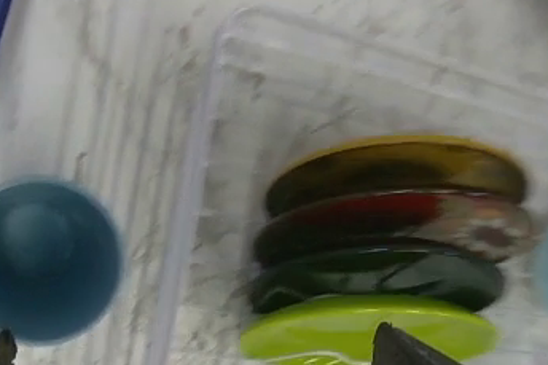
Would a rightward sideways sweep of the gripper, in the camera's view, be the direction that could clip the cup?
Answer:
No.
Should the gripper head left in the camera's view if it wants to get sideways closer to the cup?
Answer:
Yes.
